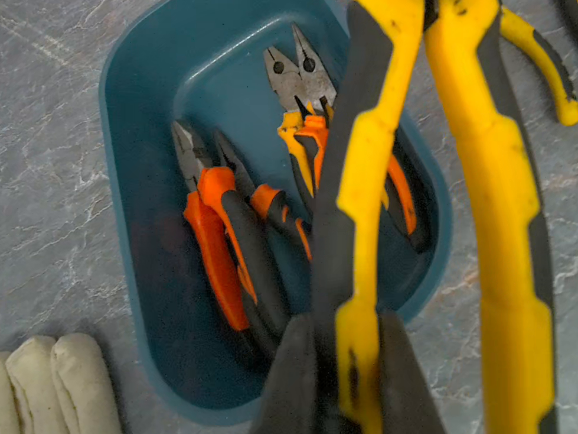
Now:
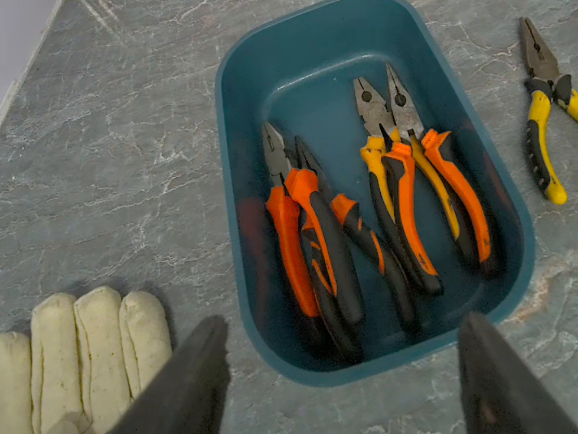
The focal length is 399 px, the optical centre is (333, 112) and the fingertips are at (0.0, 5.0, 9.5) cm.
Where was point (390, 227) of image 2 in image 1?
[313, 212]
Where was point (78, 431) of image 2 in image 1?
out of view
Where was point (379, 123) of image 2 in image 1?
[295, 96]
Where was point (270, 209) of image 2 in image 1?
[189, 219]
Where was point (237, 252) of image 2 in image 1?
[133, 285]
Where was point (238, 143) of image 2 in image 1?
[146, 152]
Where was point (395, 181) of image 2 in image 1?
[312, 159]
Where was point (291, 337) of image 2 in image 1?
[225, 355]
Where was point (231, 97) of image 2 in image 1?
[126, 104]
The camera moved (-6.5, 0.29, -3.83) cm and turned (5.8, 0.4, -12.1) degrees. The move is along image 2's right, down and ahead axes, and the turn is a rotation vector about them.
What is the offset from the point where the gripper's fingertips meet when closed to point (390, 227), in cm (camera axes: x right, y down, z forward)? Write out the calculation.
Same point in image 1: (313, 212)
Lens distortion: small
Without the rotation = (313, 212) rotated by (-5.8, -0.4, 12.1) degrees = (284, 249)
Shift in x = 284 - 390 = -106 px
Pixels from centre = 284 - 333 = -49 px
Depth = (focal length * move right - pixels from centre * move ahead) / shift = (399 * (-6.5) - (-49) * (-3.83)) / (-106) = (-2593.5 - 187.67) / (-106) = -2781.17 / (-106) = 26.2 cm
Right of the camera ~ 3.8 cm
Down from the camera ~ 7.0 cm
Offset = (right, down, depth) - fingertips = (3.8, 7.0, 26.2) - (0.0, 5.0, 9.5) = (3.8, 2.0, 16.7) cm
If I closed now, would that point be between the fingertips? no
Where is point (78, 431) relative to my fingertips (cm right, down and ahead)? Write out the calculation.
Same point in image 1: out of view, so can't triangulate
Depth by eye ~ 24.6 cm
Right of the camera ~ -15.8 cm
Down from the camera ~ 18.5 cm
Offset = (right, down, depth) - fingertips = (-15.8, 18.5, 24.6) - (0.0, 5.0, 9.5) = (-15.8, 13.5, 15.1) cm
If I closed now, would that point be between the fingertips? no
